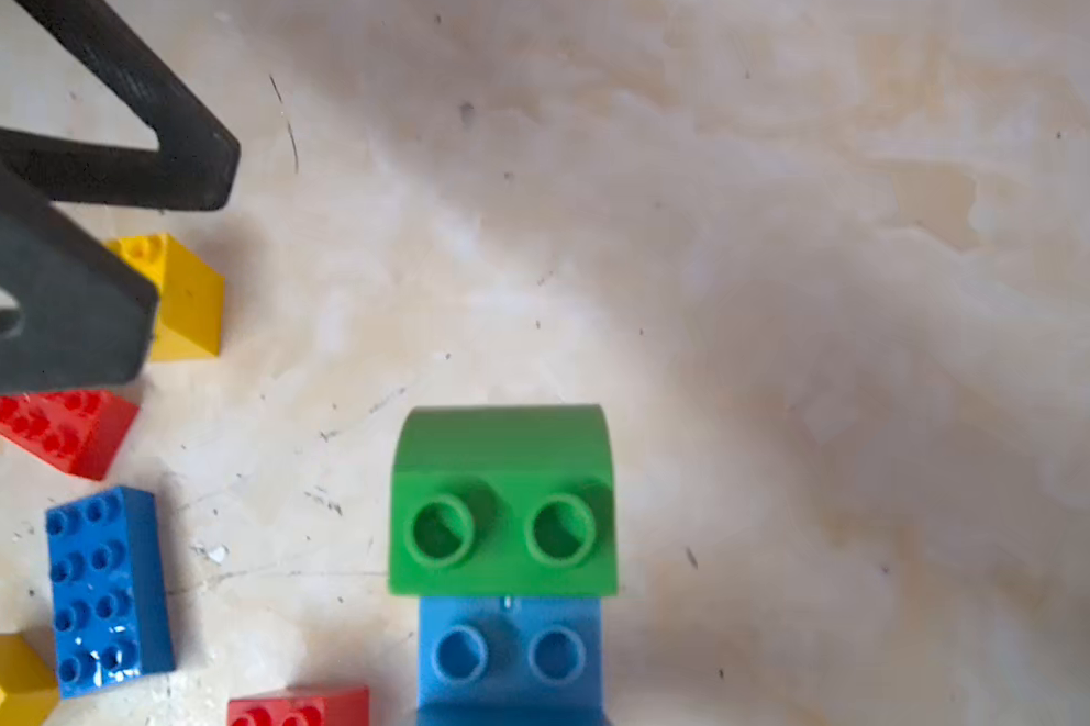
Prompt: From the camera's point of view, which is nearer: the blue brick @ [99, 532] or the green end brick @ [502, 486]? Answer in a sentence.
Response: In the comparison between the blue brick @ [99, 532] and the green end brick @ [502, 486], the closer to the camera is the green end brick.

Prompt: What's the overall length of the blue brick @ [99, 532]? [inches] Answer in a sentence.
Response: From one end to the other, the blue brick @ [99, 532] is roughly 2.5 in.

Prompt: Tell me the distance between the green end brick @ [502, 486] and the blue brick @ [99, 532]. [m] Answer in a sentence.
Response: The green end brick @ [502, 486] and the blue brick @ [99, 532] are 0.216 m apart.

